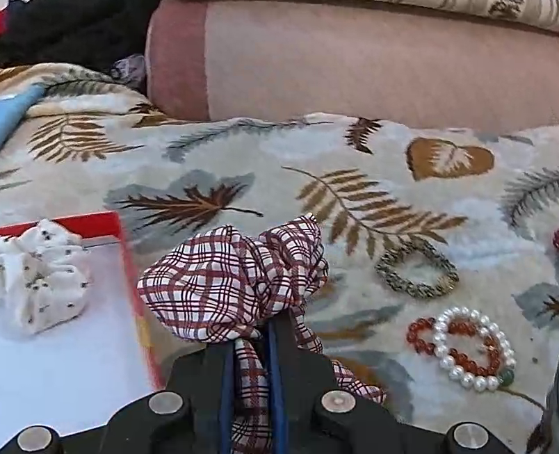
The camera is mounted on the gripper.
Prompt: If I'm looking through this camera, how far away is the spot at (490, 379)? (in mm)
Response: Approx. 235 mm.

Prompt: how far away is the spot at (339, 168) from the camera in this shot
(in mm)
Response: Approx. 460 mm.

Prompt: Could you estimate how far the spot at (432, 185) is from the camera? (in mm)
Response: Approx. 433 mm.

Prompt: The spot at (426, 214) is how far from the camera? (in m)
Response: Approx. 0.391 m.

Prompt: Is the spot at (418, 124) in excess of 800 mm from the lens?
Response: No.

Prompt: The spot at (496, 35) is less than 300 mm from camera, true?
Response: No.

